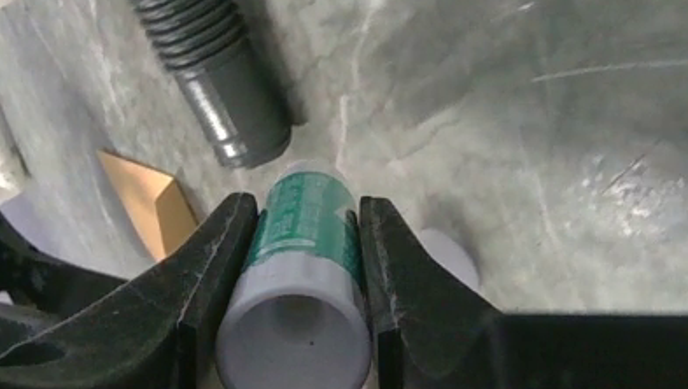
Which sits closer to the camera, the spot at pixel x=21, y=207 or the spot at pixel x=165, y=335, in this frame?
the spot at pixel x=165, y=335

Of the spot at pixel x=179, y=121 and the spot at pixel x=2, y=344, which sits deeper in the scene?
the spot at pixel x=2, y=344

The spot at pixel x=149, y=137 — depth?
337 millimetres

In this picture, how far from the camera is the spot at pixel x=280, y=246?
115 millimetres

Give the depth of the spot at pixel x=58, y=267 relative to the camera.
452 millimetres

Calculate the distance from the spot at pixel x=149, y=137 to the spot at pixel x=2, y=344.
130 millimetres

